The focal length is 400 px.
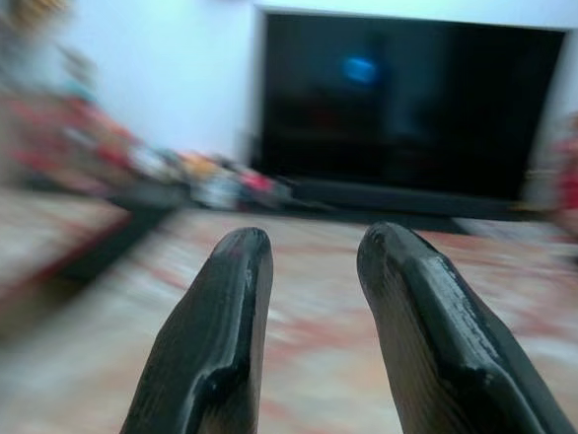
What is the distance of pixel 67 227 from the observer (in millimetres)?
787

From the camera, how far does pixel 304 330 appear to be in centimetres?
46.0

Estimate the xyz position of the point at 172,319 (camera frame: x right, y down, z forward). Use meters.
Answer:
(-0.019, 0.017, 0.067)

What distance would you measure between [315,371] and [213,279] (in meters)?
0.36

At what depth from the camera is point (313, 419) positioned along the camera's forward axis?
336 millimetres

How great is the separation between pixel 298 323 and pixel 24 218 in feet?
2.14

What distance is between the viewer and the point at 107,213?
0.85 m

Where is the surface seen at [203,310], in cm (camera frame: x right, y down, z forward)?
(-1.4, 1.5, 6.4)

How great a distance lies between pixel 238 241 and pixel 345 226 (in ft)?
2.56

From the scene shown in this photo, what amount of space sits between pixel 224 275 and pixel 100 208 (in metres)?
0.88

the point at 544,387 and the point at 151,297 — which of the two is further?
the point at 151,297

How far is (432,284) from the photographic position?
68 mm

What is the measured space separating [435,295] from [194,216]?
0.82 meters

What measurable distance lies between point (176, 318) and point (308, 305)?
1.515 ft

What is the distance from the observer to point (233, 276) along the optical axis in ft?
0.23

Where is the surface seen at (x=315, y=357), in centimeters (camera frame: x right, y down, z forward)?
(2.7, 14.5, 41.6)

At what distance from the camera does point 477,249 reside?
0.84 m

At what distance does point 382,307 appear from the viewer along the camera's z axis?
8.8 cm

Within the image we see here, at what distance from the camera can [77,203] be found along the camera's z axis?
34.32 inches
